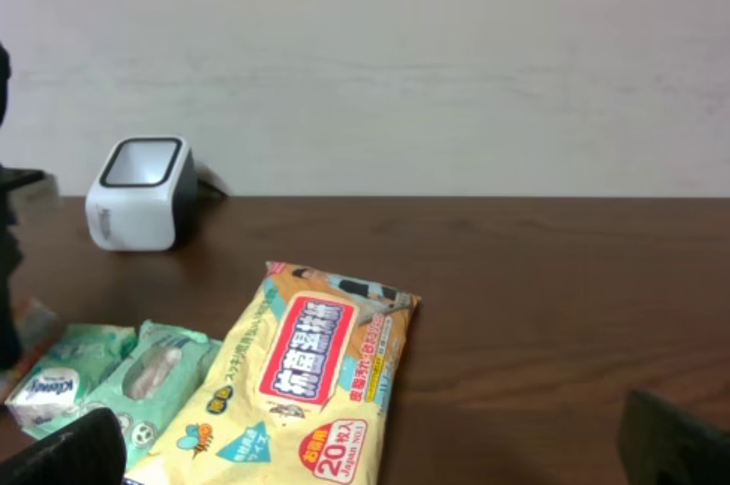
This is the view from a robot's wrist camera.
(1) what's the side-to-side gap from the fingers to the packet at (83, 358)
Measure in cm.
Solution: 17.9 cm left
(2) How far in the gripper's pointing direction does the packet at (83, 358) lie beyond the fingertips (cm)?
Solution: About 18.5 cm
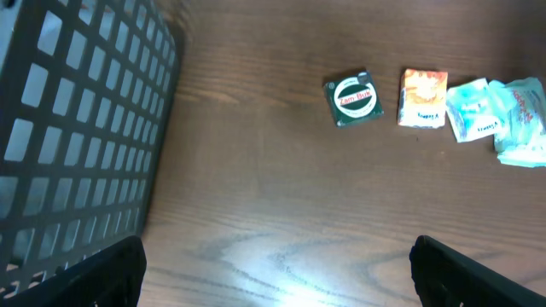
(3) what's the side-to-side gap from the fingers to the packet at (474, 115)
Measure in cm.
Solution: 25.5 cm right
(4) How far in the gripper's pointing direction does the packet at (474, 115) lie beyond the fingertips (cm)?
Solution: About 26.6 cm
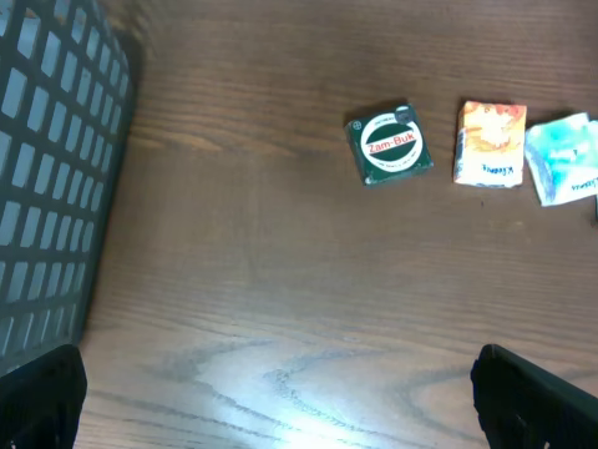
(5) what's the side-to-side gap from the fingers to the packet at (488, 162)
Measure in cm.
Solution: 19.3 cm right
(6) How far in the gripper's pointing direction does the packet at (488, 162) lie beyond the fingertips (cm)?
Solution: About 27.9 cm
